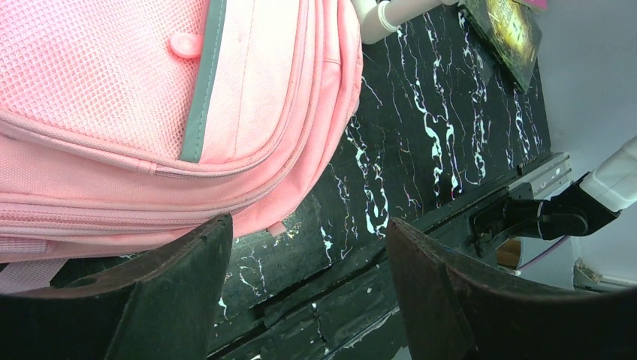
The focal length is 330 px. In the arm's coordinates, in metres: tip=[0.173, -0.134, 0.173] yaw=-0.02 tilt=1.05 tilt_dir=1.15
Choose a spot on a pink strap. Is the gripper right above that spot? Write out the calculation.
Pink strap: at (27, 275)
Going straight down, the gripper lands at: (245, 215)
Error right in the picture: about -0.117 m
Error up in the picture: about -0.041 m
Picture right, in the arm's axes = (cos(yaw), sin(yaw)) = (cos(-0.02), sin(-0.02)) = (1.000, -0.020)
Picture up, in the arm's axes = (-sin(yaw), cos(yaw)) = (0.020, 1.000)
Move = error right * picture right + error up * picture up = -0.117 * (1.000, -0.020) + (-0.041) * (0.020, 1.000) = (-0.118, -0.039) m
Goal = tip + move = (0.173, -0.134) + (-0.118, -0.039) = (0.055, -0.173) m
Length of the move = sqrt((-0.118)^2 + (-0.039)^2) = 0.124 m
Lined up (within 0.02 m)? 0.124 >= 0.02, so no
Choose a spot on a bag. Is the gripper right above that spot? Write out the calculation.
Bag: at (179, 101)
Going straight down, the gripper lands at: (245, 215)
Error right in the picture: about -0.048 m
Error up in the picture: about 0.058 m
Picture right, in the arm's axes = (cos(yaw), sin(yaw)) = (cos(-0.02), sin(-0.02)) = (1.000, -0.020)
Picture up, in the arm's axes = (-sin(yaw), cos(yaw)) = (0.020, 1.000)
Move = error right * picture right + error up * picture up = -0.048 * (1.000, -0.020) + 0.058 * (0.020, 1.000) = (-0.047, 0.059) m
Goal = tip + move = (0.173, -0.134) + (-0.047, 0.059) = (0.126, -0.075) m
Length of the move = sqrt((-0.047)^2 + 0.059^2) = 0.075 m
Lined up (within 0.02 m)? 0.075 >= 0.02, so no
